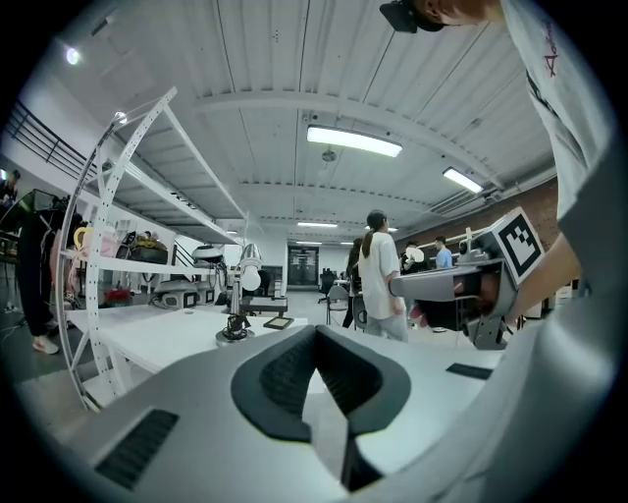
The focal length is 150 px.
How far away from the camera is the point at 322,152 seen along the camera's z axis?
2089 mm

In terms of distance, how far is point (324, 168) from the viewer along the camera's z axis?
2185mm

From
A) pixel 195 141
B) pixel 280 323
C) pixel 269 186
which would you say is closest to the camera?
pixel 280 323

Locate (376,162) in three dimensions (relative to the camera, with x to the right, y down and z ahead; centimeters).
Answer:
(109.7, -148.5, 221.3)

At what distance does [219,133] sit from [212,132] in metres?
0.10

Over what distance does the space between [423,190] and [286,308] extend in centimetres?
369.2

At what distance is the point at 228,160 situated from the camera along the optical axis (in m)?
2.15

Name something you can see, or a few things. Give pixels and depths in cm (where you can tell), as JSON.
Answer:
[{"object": "desk lamp", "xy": [237, 307], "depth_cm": 48.9}, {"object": "dark flat tablet", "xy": [278, 322], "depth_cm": 69.3}, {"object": "white shelving rack", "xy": [95, 278]}, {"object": "white table", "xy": [166, 336]}]

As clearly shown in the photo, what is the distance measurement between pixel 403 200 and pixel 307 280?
387.1cm

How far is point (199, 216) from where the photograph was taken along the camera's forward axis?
98.0 cm

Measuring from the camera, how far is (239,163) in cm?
226.3

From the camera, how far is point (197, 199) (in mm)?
1484

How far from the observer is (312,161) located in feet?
7.54

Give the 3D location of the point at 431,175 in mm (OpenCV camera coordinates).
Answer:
(2326, -1444, 2259)

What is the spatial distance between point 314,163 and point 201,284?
95.73 inches

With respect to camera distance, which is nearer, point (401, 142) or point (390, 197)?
point (401, 142)

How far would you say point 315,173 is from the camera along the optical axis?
2.61m

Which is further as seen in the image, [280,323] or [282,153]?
[282,153]
